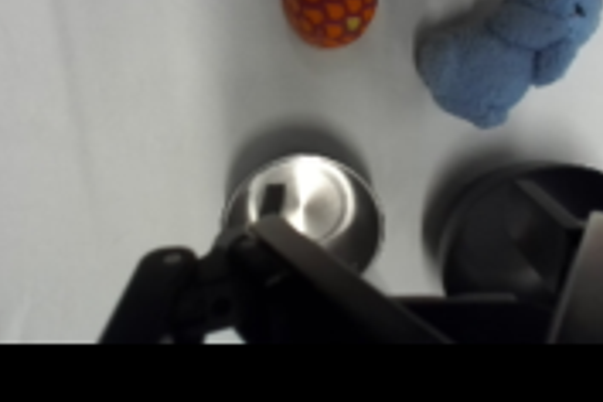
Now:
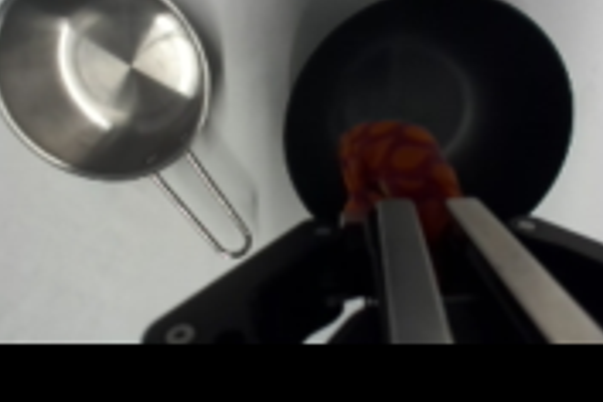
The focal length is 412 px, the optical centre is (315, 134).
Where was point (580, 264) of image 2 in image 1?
on the gripper
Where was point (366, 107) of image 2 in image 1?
[480, 228]
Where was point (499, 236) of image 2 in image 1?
on the gripper
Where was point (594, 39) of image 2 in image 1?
out of view
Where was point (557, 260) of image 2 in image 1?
on the gripper
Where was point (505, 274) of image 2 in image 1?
on the gripper
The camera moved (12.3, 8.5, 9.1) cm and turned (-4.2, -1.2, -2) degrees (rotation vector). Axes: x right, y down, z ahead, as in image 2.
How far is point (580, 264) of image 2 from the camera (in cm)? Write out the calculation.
Same point in image 1: it moves with the camera, so can't triangulate
Depth by eye ≈ 9.4 cm
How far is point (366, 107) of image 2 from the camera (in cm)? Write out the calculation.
Same point in image 1: (480, 228)
Lens distortion: small
Corrected for the turn = (480, 228) rotated by (4.2, 1.2, 2) degrees = (485, 203)
Parallax in x = 485 − 366 = 119 px
Pixels from centre = 485 − 315 = 170 px
Depth = (focal length × move right − pixels from centre × move ahead) ÷ parallax = (412 × 12.3 − 170 × 9.1) ÷ 119 = (5067.6 − 1547) ÷ 119 = 3520.6 ÷ 119 = 29.6 cm
